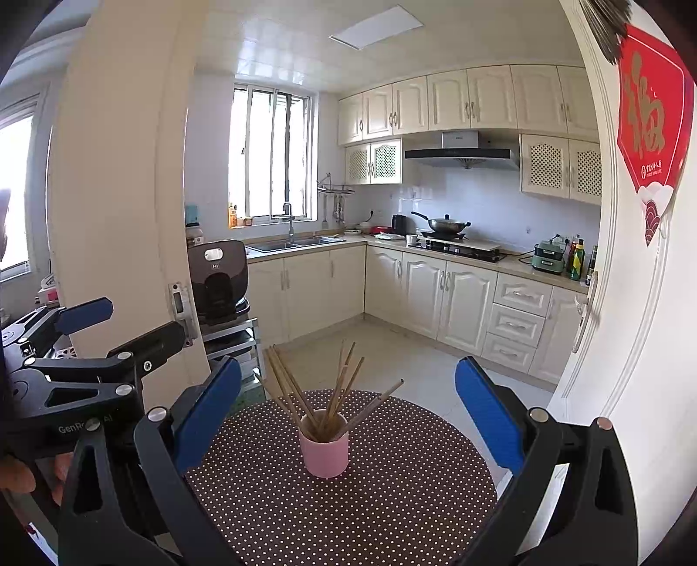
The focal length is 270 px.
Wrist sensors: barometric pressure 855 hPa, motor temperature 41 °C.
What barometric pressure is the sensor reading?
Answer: The barometric pressure reading is 855 hPa.
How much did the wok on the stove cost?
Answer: Can't tell from the photo.
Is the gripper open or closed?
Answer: It is open.
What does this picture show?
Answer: A gripper with blue pads reaches toward a pink cup of wooden sticks on a round polka-dot table, with a kitchen of cream cabinets behind it.
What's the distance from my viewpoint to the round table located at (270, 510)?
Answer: about 1.0 ft
